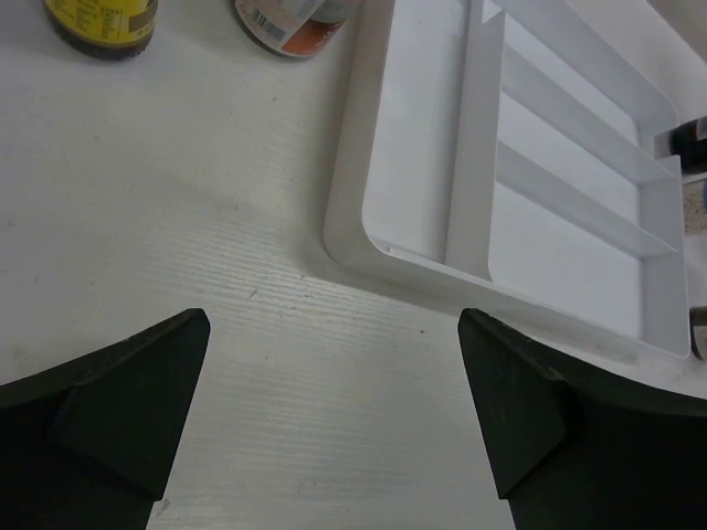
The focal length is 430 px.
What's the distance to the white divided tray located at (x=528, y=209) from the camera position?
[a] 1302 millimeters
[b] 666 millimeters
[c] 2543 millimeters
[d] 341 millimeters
d
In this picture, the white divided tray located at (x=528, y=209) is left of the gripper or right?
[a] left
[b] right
b
